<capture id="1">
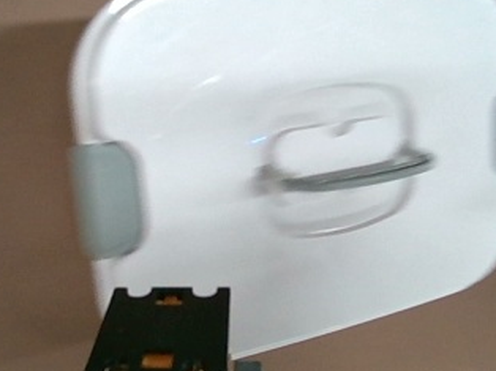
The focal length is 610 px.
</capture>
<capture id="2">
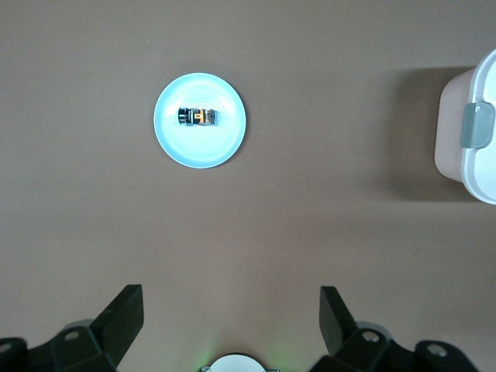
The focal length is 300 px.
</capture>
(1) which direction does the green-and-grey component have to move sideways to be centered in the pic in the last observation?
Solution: Left
